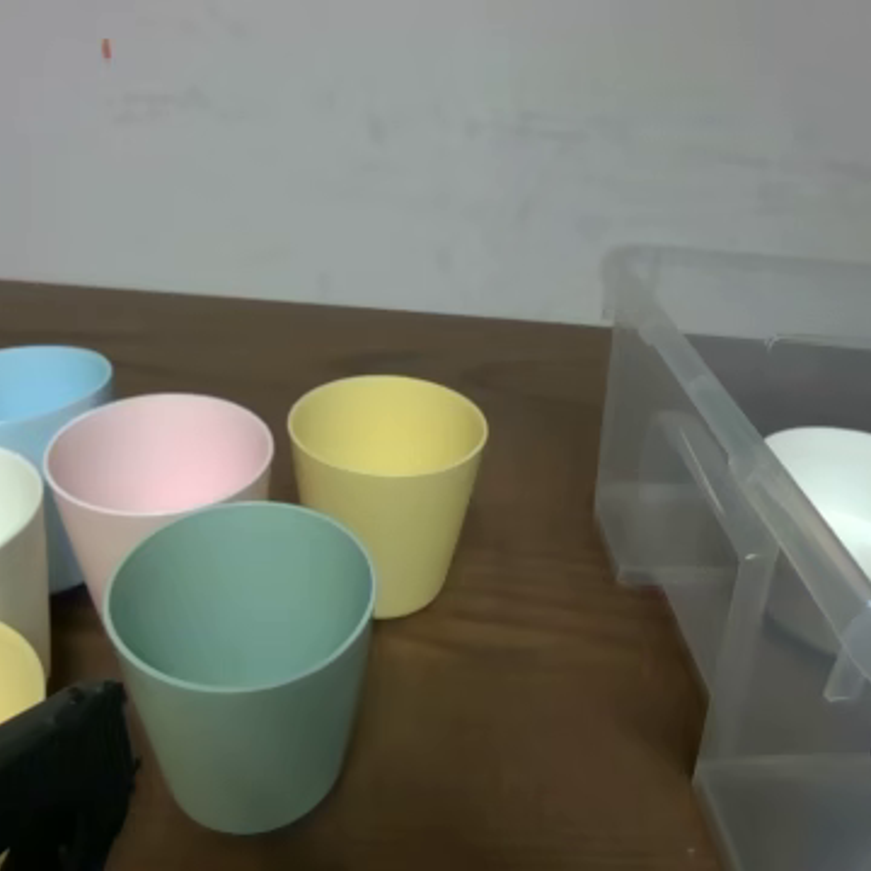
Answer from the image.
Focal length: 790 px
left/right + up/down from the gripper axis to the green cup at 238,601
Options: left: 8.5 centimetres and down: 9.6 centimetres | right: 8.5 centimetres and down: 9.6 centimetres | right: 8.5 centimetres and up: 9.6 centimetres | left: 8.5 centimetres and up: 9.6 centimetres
left: 8.5 centimetres and down: 9.6 centimetres
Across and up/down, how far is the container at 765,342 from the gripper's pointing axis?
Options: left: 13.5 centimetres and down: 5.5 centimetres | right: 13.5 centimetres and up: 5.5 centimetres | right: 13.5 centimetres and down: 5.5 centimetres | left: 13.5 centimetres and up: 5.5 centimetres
right: 13.5 centimetres and down: 5.5 centimetres
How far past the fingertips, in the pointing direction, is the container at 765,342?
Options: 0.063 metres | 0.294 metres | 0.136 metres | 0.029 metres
0.294 metres
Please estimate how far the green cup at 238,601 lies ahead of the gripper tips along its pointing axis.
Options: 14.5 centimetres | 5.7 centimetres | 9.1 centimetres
14.5 centimetres
